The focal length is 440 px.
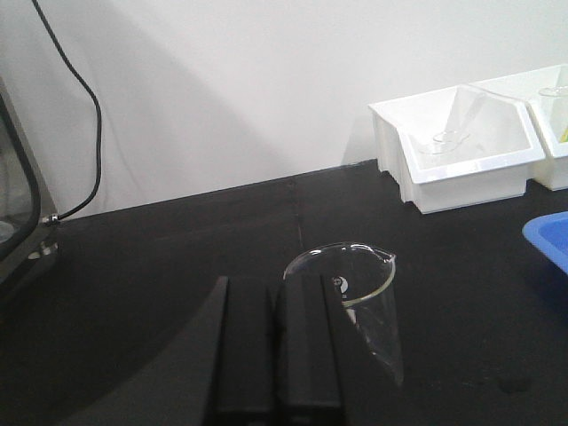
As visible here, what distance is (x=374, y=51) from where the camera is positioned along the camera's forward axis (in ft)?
2.415

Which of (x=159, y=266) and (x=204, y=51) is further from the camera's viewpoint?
(x=204, y=51)

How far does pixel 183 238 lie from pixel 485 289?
16.14 inches

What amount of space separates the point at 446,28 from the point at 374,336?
0.610 m

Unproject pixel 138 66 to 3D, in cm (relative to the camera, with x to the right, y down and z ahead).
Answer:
(-23.7, -22.2, 74.8)

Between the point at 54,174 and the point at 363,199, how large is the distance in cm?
56.3

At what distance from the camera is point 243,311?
0.096m

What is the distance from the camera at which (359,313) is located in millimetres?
269

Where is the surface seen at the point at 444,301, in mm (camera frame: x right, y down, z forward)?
(150, 95, 395)

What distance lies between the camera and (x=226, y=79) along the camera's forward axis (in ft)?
2.478

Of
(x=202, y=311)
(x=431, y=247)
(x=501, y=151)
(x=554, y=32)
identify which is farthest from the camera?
(x=554, y=32)

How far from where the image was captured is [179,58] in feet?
2.439

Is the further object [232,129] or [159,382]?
[232,129]

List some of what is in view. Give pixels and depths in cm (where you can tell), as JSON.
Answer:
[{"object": "beaker", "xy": [351, 297]}, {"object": "black bench", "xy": [161, 257], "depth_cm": 59.7}]

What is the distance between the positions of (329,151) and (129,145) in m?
0.366

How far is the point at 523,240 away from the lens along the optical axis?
0.457 metres

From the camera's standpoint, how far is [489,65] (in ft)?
2.434

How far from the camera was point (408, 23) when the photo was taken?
72.0cm
